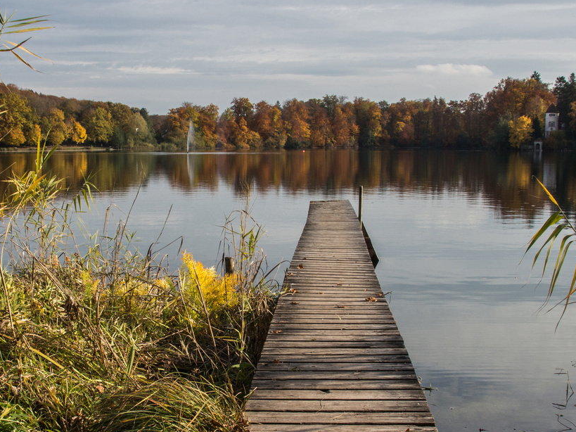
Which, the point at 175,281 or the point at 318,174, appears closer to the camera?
the point at 175,281

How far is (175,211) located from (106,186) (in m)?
7.43

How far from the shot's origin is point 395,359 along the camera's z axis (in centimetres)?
542

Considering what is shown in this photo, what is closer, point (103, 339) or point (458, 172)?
point (103, 339)

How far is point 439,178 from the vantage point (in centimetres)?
4212

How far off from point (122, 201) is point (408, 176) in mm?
23865

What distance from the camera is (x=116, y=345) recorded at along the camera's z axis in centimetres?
511

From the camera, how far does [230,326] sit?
7093mm

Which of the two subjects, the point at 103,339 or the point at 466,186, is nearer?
the point at 103,339

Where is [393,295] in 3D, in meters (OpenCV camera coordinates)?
(1.86, 1.43, 12.30)

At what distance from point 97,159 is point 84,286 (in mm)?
56863

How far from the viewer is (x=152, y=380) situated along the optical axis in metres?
5.37

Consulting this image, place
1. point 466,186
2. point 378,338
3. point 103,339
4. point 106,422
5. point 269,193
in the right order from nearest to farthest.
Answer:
point 106,422 → point 103,339 → point 378,338 → point 269,193 → point 466,186

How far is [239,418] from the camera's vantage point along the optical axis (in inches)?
159

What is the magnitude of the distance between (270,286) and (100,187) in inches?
846

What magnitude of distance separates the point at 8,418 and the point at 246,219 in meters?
16.3

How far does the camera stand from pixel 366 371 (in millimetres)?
5152

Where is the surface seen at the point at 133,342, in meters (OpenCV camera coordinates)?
(-1.18, 0.97, 5.03)

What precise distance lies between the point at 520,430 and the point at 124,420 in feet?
13.3

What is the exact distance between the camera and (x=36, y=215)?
238 inches

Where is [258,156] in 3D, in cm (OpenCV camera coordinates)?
(-356, -682, 7913)

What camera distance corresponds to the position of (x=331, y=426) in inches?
161

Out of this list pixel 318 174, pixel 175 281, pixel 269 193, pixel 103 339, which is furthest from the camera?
pixel 318 174
